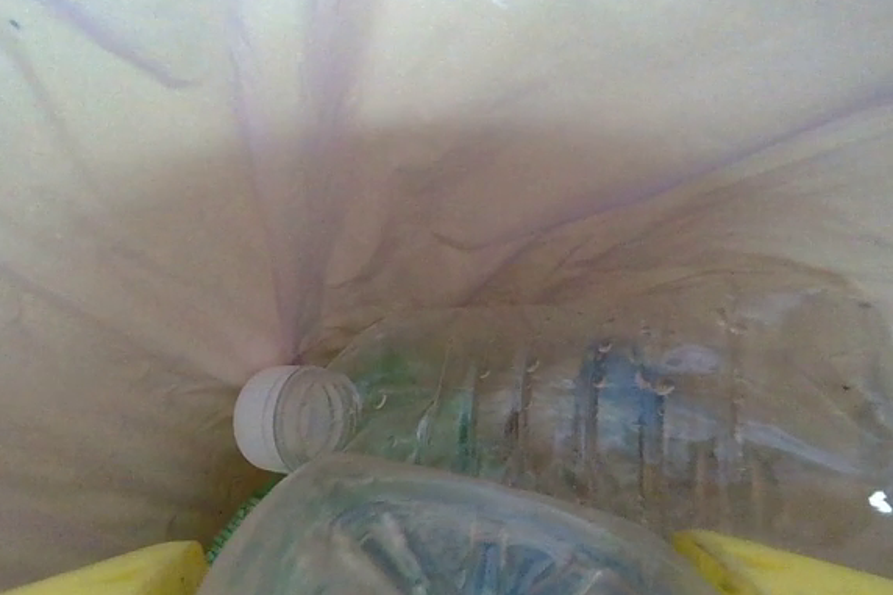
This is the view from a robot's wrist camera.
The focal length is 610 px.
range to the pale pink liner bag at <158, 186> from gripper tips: 7.7 cm
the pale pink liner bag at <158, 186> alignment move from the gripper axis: 4.7 cm to the left, then 5.1 cm up
